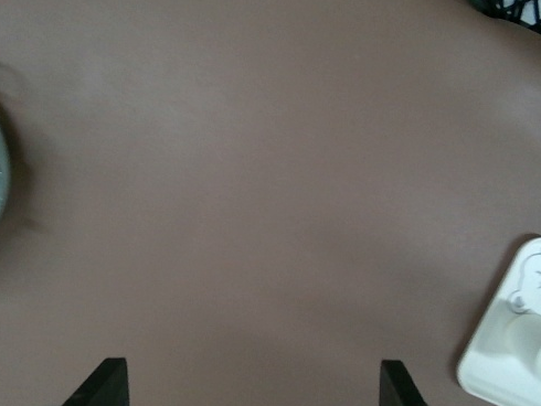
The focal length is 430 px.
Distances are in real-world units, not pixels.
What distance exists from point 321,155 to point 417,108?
12.8 centimetres

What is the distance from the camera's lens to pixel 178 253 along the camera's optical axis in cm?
52.3

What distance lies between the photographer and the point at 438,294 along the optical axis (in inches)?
20.80

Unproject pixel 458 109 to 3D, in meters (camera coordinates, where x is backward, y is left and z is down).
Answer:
(-0.512, -0.226, -0.112)

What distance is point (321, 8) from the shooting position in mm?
503

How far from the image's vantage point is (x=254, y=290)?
0.527 m

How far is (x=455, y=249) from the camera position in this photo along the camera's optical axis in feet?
1.720

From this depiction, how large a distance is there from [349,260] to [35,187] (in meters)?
0.389

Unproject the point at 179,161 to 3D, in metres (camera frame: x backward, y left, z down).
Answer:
(-0.515, 0.108, -0.049)

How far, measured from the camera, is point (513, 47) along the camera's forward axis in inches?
19.98

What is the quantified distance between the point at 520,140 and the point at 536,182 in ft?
0.183

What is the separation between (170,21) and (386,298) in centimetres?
42.1

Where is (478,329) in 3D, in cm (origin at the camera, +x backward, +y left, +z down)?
(-52.5, -26.3, 16.0)

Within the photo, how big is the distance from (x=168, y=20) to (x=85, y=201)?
234 mm

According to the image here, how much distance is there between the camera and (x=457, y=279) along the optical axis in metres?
0.527

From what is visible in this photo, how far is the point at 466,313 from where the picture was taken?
53.0cm

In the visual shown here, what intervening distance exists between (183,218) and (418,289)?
0.304m

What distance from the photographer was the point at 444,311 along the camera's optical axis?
530mm
